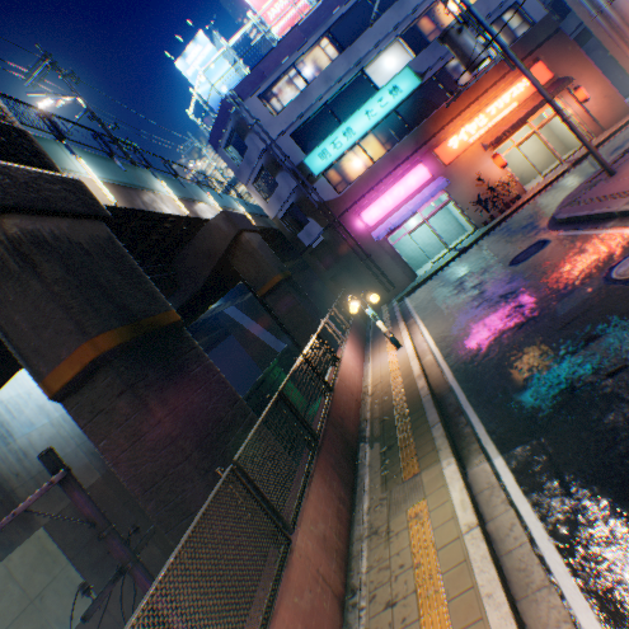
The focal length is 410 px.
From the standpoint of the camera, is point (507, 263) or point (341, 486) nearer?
point (341, 486)

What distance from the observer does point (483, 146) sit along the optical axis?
72.1ft

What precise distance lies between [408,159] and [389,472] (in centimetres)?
1969

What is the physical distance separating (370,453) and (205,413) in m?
3.45

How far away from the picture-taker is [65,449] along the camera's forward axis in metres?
16.4

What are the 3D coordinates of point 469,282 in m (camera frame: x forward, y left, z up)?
(15.39, -5.85, 1.26)

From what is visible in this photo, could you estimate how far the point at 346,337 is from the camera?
15.7 metres

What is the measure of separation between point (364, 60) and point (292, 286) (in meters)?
13.6

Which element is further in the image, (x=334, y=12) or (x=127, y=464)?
(x=334, y=12)

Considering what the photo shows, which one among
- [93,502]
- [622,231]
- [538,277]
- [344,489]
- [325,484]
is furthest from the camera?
[538,277]

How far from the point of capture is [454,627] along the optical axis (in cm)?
410

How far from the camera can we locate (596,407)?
5.44 m

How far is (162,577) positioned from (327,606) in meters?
2.45

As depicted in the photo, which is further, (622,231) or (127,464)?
(622,231)

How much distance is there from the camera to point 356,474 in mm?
8110

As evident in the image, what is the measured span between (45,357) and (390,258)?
19486 mm

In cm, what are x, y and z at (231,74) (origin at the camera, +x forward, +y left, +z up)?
(2440, 522, 1522)

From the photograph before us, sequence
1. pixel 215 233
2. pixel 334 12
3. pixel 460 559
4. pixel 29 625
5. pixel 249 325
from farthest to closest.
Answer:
pixel 249 325, pixel 334 12, pixel 215 233, pixel 29 625, pixel 460 559

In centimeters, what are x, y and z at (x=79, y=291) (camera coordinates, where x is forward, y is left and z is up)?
(745, 435, 45)

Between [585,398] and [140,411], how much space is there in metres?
6.92

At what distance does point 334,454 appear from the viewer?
7.99 m

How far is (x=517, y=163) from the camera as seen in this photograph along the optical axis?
81.9 feet

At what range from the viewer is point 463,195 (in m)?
22.9
